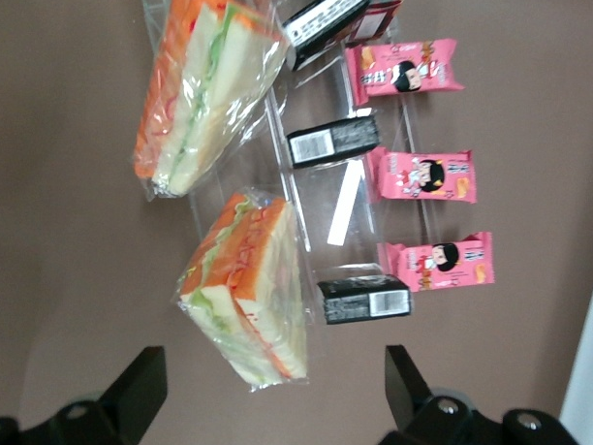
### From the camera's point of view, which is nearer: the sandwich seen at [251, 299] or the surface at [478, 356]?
the sandwich seen at [251, 299]

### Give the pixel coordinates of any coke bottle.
not in frame

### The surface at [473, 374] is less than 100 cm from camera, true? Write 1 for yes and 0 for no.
1

